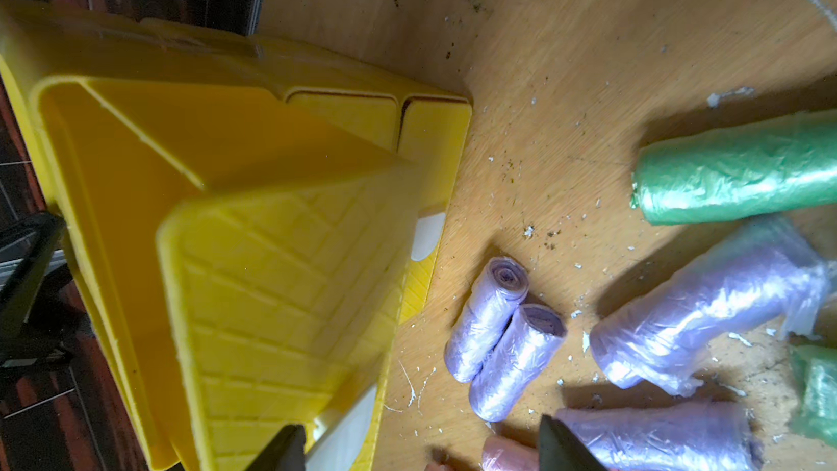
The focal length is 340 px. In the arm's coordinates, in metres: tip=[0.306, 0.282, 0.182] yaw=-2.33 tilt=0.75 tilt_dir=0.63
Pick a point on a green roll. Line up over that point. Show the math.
Green roll: pixel (801, 160)
Where the gripper would land: (606, 259)
Gap right in the picture ≈ 0.066 m
Gap up in the picture ≈ 0.065 m
Picture right, in the arm's axes = (cos(yaw), sin(yaw)) = (cos(-2.33), sin(-2.33)) = (-0.688, -0.725)
Picture up, in the arm's axes = (-sin(yaw), cos(yaw)) = (0.725, -0.688)
Move = gap right × picture right + gap up × picture up = 0.066 × (-0.688, -0.725) + 0.065 × (0.725, -0.688) = (0.002, -0.093) m
Goal = tip + move = (0.306, 0.282) + (0.002, -0.093) = (0.308, 0.189) m
Distance to move = √(0.002² + (-0.093)²) = 0.093 m
Lined up already (within 0.02 m)? 0.093 ≥ 0.02, so no
